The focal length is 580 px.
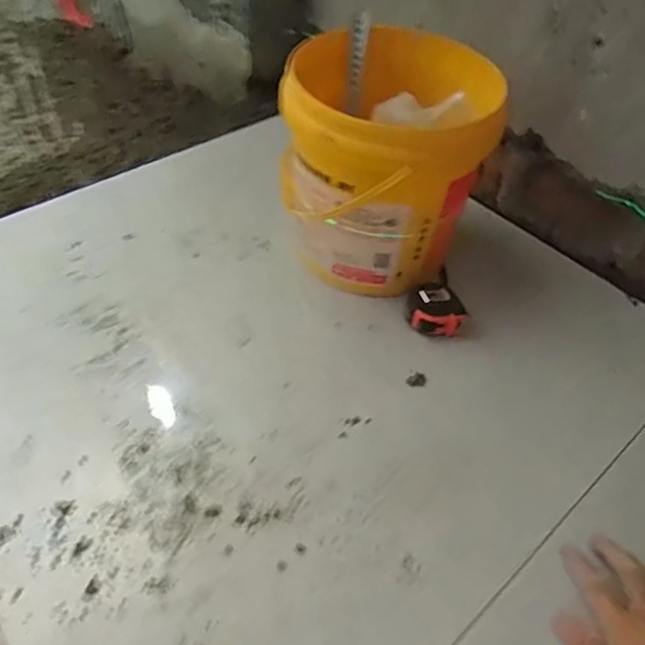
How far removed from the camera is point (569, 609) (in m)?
0.50

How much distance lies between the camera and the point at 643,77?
0.65m

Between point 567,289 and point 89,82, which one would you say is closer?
point 567,289

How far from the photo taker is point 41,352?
65.3 centimetres

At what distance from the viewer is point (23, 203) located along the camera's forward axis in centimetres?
83.3

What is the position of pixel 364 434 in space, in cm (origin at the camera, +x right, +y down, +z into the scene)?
(4.5, 11.8, 61.6)

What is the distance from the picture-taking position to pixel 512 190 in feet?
2.84

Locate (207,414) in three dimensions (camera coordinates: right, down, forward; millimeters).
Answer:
(-121, 97, 619)

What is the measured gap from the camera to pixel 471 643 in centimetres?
50.6

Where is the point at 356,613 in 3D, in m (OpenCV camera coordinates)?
(0.030, 0.252, 0.507)

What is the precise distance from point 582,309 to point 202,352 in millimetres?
494

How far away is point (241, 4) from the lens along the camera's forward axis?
939 mm

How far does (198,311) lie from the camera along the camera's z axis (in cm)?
70.9

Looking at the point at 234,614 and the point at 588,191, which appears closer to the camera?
the point at 234,614

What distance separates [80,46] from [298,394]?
3.506ft

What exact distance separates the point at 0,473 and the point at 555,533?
21.07 inches

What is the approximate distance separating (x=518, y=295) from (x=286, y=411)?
353 mm

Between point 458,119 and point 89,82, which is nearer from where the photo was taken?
point 458,119

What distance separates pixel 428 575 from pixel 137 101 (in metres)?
1.00

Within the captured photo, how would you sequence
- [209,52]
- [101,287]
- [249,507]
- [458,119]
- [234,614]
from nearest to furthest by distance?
1. [234,614]
2. [249,507]
3. [458,119]
4. [101,287]
5. [209,52]

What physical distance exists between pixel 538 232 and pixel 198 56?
70.8cm

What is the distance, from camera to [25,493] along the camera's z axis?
21.54 inches

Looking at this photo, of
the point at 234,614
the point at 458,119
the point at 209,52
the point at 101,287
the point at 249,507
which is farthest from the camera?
the point at 209,52
